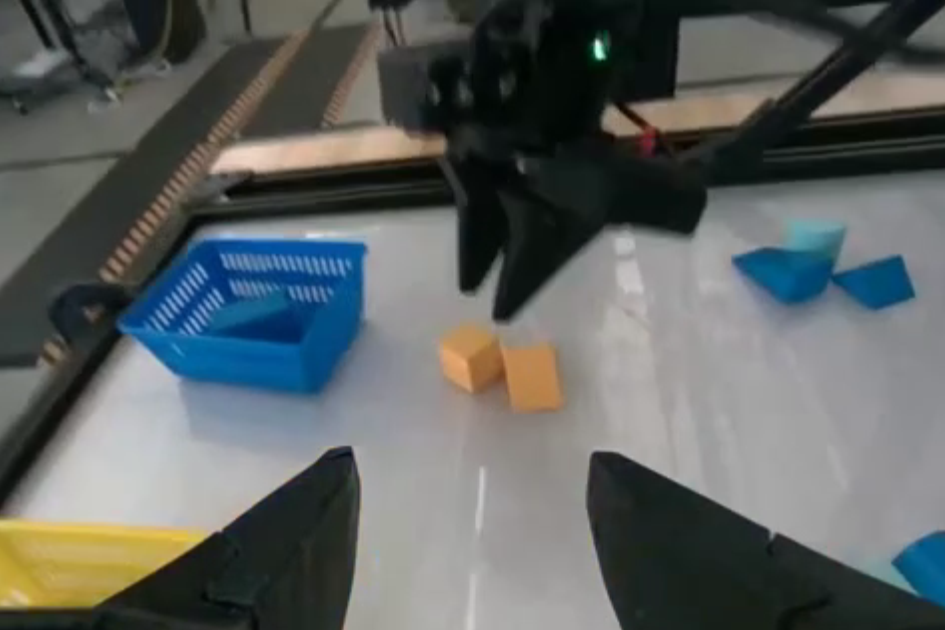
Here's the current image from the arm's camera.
1. Sliding the camera sideways to get the blue block at pixel [880, 287] out of the shot quickest, which way should it move, left or right?
(1) left
(2) right
1
2. From the wrist camera's view, which side of the pale teal block at pixel [814, 237] faces away from the gripper: left or right?
(1) left
(2) right
2
3. Which side of the gripper, right or left, faces toward the pale teal block at pixel [814, 237] in the camera image?
(1) right
(2) left
1
